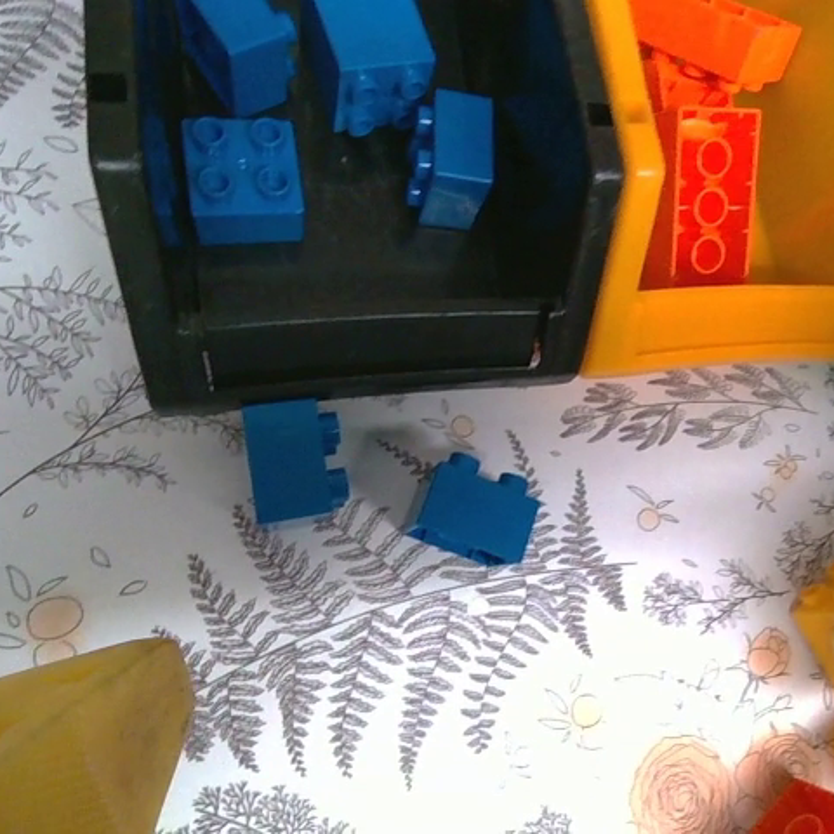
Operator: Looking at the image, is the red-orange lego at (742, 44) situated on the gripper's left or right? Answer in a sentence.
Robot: Compared with the jaws, the red-orange lego at (742, 44) is off to the right.
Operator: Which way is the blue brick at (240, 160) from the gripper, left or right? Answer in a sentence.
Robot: Compared with the jaws, the blue brick at (240, 160) is off to the left.
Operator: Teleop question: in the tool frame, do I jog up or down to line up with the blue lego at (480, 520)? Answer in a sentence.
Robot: For pointing at the blue lego at (480, 520), the required vertical shift in the tool frame is down.
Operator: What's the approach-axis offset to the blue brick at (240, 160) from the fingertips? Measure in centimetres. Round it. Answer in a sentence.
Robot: The axial distance from the jaws to the blue brick at (240, 160) is 14 centimetres.
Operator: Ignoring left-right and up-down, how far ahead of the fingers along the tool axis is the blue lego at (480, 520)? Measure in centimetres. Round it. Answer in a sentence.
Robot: To be level with the blue lego at (480, 520), the gripper must still advance 9 centimetres.
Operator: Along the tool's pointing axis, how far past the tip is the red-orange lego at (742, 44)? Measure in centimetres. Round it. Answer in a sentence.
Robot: The fingertips would come level with the red-orange lego at (742, 44) after a forward move of 20 centimetres.
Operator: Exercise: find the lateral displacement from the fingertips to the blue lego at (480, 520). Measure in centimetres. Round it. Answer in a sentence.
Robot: To be in line with the blue lego at (480, 520), the fingertips should slide 1 centimetre left.
